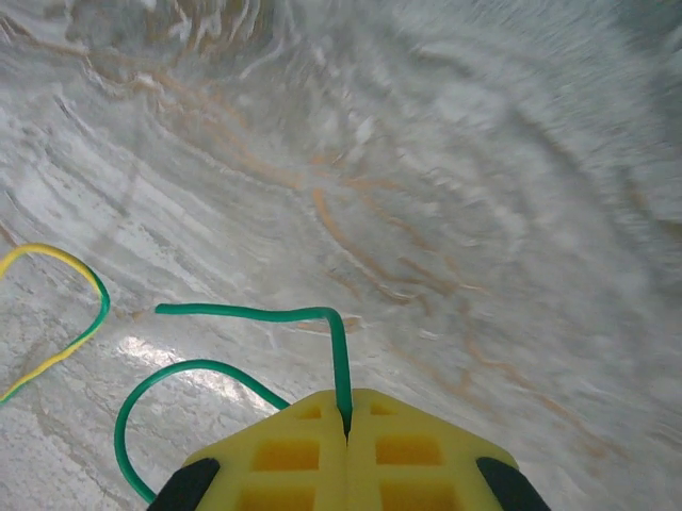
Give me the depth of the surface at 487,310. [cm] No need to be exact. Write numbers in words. fifteen centimetres
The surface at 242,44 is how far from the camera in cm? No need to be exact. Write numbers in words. fifteen centimetres
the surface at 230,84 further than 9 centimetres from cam yep
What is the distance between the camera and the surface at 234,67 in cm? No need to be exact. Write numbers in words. fifteen centimetres
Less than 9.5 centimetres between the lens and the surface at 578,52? nope
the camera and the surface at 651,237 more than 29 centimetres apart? nope
